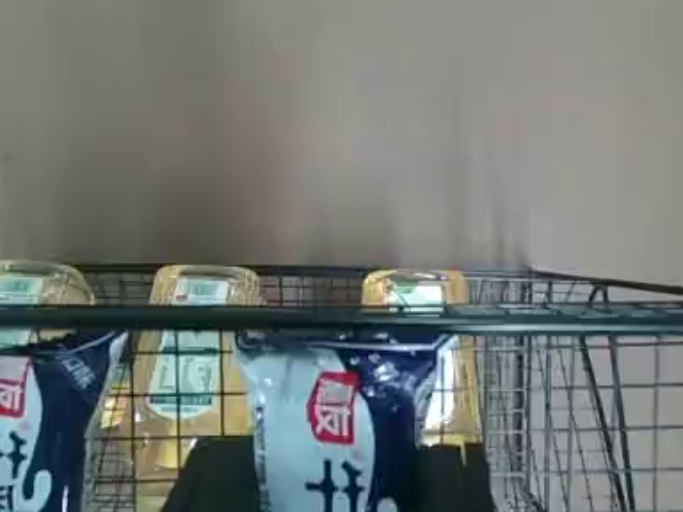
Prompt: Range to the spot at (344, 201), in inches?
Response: Approximately 21.6 in

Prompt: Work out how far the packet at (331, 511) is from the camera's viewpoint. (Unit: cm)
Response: Approximately 12.5 cm

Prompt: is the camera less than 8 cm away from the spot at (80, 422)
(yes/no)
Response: No

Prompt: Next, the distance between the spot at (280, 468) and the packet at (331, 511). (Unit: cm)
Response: Approximately 1.2 cm

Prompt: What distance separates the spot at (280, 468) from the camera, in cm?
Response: Approximately 12.6 cm

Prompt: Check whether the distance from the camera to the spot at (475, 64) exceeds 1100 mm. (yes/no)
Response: No

